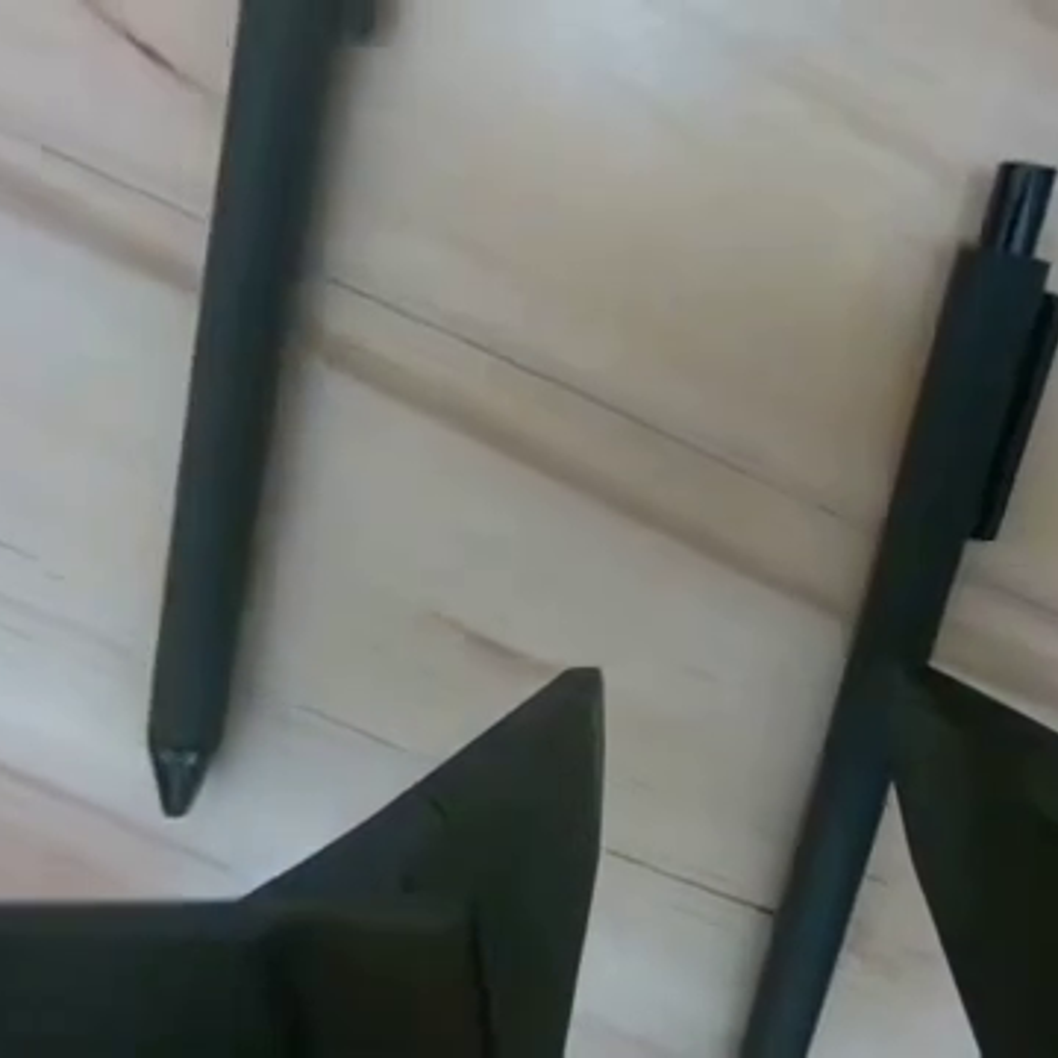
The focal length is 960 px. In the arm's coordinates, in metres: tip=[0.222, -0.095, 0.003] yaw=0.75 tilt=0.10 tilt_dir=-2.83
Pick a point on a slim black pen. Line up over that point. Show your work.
Slim black pen: pixel (903, 633)
Where the gripper would land: (748, 634)
Offset right in the picture ≈ 0.020 m
Offset up in the picture ≈ 0.002 m
Picture right, in the arm's axes = (cos(yaw), sin(yaw)) = (cos(0.75), sin(0.75)) = (0.732, 0.682)
Picture up, in the arm's axes = (-sin(yaw), cos(yaw)) = (-0.682, 0.732)
Move = offset right × picture right + offset up × picture up = 0.020 × (0.732, 0.682) + 0.002 × (-0.682, 0.732) = (0.013, 0.015) m
Target = tip + move = (0.222, -0.095) + (0.013, 0.015) = (0.235, -0.080) m
Distance to move = √(0.013² + 0.015²) = 0.01985 m
Lined up to begin with (within 0.02 m)? 0.01985 < 0.02, so yes
